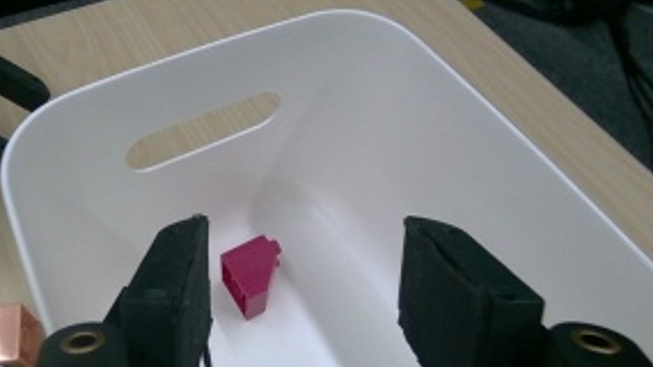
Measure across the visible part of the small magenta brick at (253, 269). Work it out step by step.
Physical span ~ 3.3 cm
Opposite edges: (241, 244), (267, 297)
Apparent span = sqrt((267 - 241)**2 + (297 - 244)**2) = 59 px
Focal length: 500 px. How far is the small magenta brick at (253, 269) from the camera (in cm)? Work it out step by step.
Distance from the camera = focal length * physical span / apparent span = 500 * 3.3 / 59 = 28.0 cm
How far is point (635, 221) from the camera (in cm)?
36.6
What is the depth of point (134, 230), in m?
0.276
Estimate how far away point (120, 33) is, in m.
0.422
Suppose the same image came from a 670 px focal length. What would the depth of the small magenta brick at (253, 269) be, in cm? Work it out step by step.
Distance from the camera = focal length * physical span / apparent span = 670 * 3.3 / 59 = 37.5 cm
